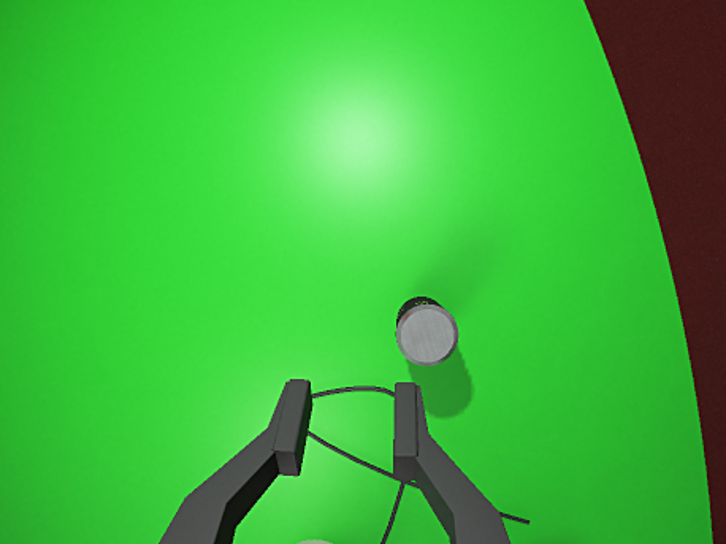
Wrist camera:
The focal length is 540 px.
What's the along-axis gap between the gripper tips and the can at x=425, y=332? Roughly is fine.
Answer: 0.24 metres.
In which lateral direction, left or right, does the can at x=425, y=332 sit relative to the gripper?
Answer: Right.
